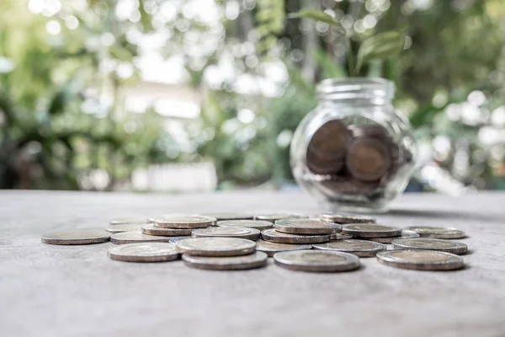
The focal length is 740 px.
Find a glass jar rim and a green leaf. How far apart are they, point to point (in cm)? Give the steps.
Glass jar rim: at (356, 88), depth ≈ 38.8 cm
Green leaf: at (315, 16), depth ≈ 38.8 cm
Gap across the image ≈ 4.3 cm
Depth gap = 38.8 - 38.8 = 0.0 cm
Total distance = sqrt(gap across the image^2 + depth gap^2) = sqrt(4.3^2 + 0.0^2) = 4.3 cm
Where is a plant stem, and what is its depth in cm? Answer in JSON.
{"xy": [349, 56], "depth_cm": 43.4}
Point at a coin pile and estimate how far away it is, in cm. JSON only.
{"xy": [274, 243], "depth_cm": 27.3}
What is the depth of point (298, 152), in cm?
40.0
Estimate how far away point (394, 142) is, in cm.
38.0
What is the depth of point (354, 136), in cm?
38.1
